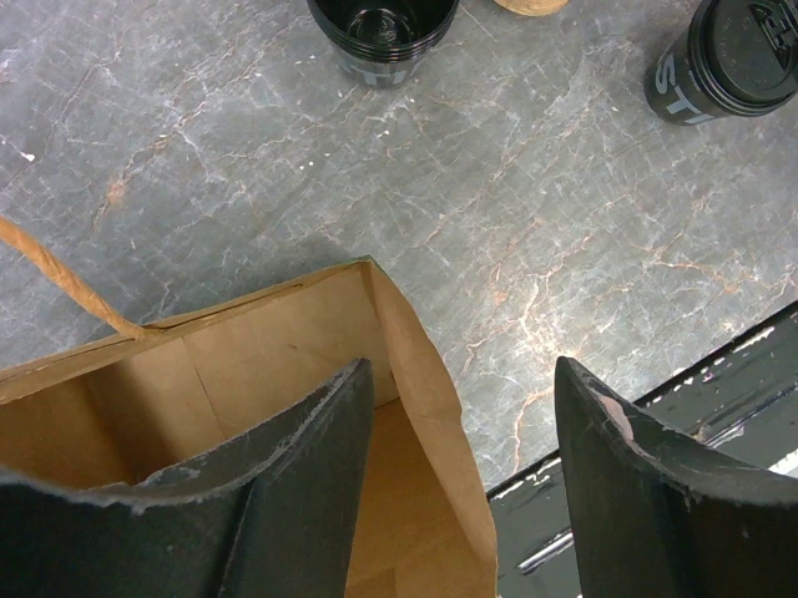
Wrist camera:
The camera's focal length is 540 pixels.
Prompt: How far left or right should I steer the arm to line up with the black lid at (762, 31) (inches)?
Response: 7.7 right

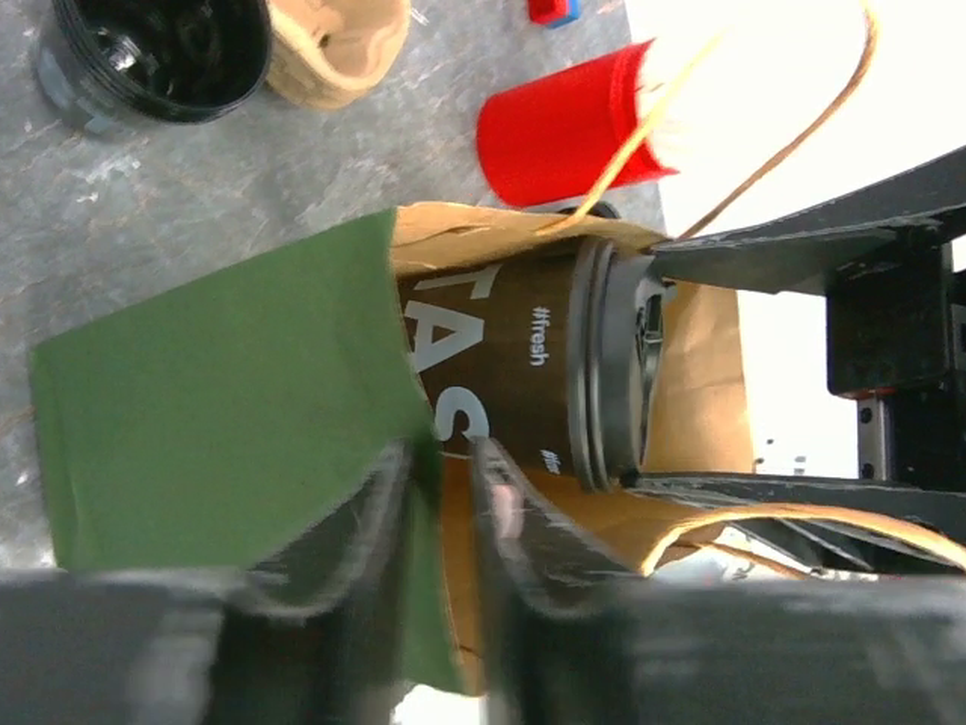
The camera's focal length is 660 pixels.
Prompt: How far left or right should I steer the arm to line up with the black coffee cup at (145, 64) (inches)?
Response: 6.1 left

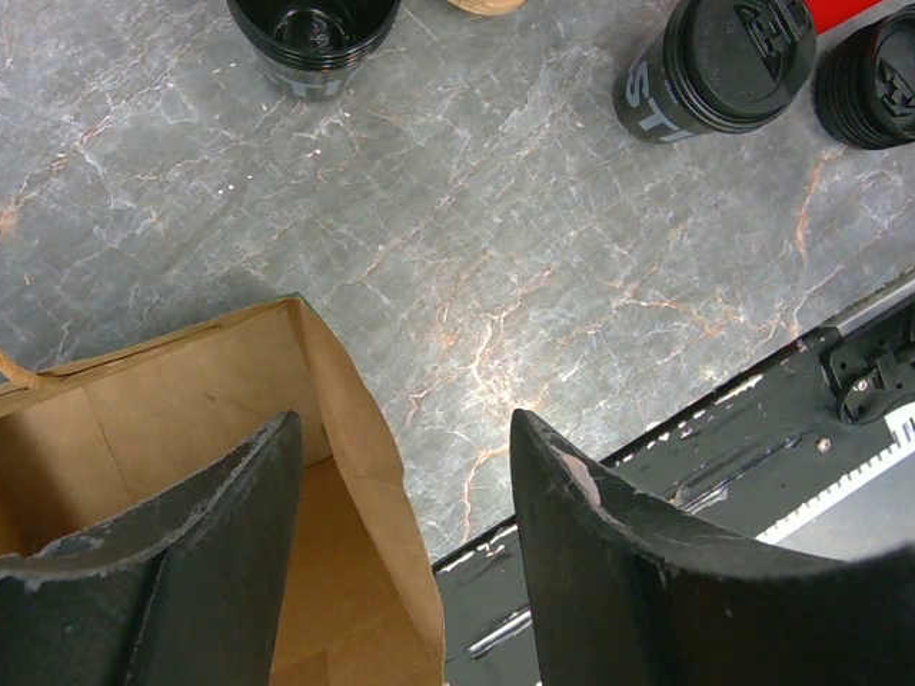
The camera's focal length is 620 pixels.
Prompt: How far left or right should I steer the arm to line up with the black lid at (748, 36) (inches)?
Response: 7.7 right

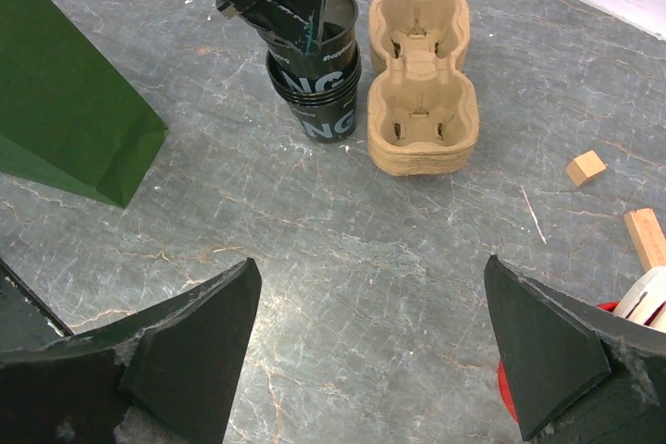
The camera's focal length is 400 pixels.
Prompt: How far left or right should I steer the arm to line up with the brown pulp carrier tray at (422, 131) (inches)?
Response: 2.0 right

